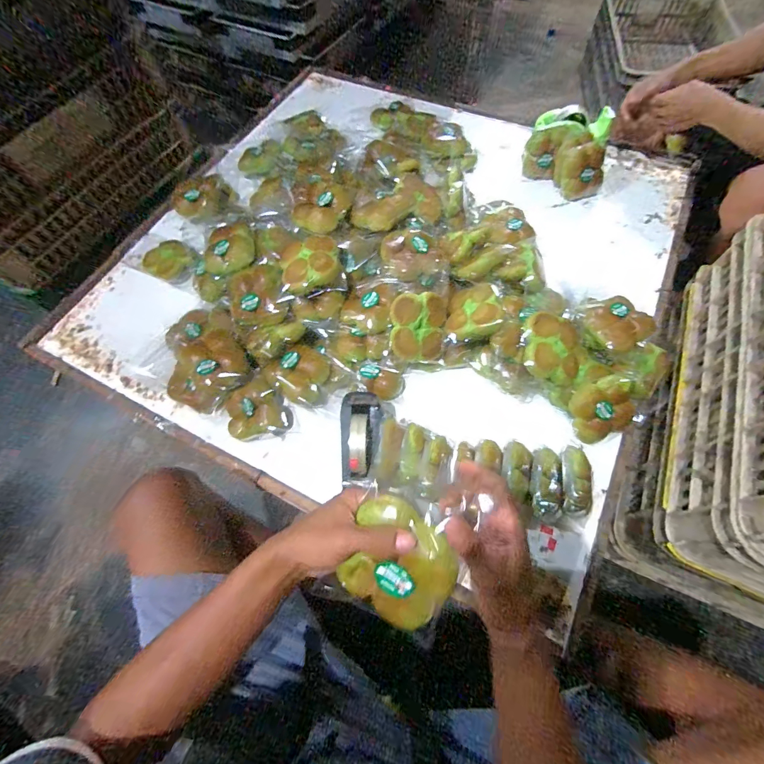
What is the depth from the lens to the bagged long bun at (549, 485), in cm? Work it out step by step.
Edges: (548, 448), (547, 523)
Actual size across the view: about 11.6 cm
Size in pixels = sqrt((548 - 547)^2 + (523 - 448)^2) = 75 px
Focal length: about 360 px
Depth = focal length * actual size / size in pixels = 360 * 11.6 / 75 = 55.7 cm
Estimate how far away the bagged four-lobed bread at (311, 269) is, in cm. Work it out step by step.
Edges: (280, 266), (342, 266)
Actual size across the view: about 11.4 cm
Size in pixels = 342 - 280 = 62 px
Depth = focal length * actual size / size in pixels = 360 * 11.4 / 62 = 66.2 cm
